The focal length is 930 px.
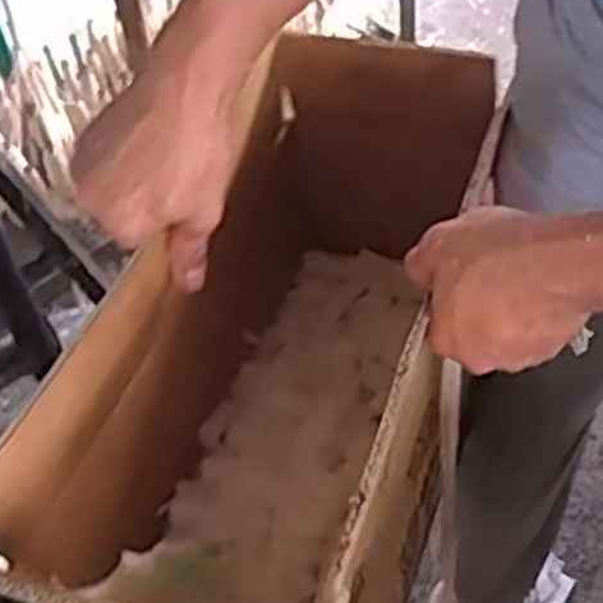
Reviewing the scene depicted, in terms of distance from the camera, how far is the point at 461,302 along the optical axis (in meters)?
0.482

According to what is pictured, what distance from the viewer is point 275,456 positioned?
0.698 metres

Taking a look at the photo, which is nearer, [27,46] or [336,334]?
[336,334]

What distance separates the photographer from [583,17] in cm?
53.2

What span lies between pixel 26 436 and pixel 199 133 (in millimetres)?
191

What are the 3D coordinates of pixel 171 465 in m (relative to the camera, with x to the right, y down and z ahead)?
(-0.096, 0.124, 0.701)

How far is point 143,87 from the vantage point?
54.3 cm

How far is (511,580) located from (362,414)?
32.7cm

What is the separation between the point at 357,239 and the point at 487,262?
36.8 cm

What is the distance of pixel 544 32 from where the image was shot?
1.846ft

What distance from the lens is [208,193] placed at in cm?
56.1

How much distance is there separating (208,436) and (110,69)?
3.241 feet

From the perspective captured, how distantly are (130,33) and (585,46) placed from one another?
933mm

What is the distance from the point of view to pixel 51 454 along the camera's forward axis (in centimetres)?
52.5

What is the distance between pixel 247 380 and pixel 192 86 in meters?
0.293

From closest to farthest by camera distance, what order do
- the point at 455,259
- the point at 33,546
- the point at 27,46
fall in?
the point at 455,259 < the point at 33,546 < the point at 27,46

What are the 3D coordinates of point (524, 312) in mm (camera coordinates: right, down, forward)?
(116, 6, 474)

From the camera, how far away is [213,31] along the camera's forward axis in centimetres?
51.7

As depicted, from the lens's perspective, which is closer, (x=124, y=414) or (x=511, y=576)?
(x=124, y=414)

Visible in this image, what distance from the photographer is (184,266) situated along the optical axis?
60.3cm

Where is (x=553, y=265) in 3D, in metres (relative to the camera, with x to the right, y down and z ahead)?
(0.124, -0.018, 0.449)

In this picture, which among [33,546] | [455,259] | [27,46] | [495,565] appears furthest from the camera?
[27,46]

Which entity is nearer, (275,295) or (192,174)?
(192,174)
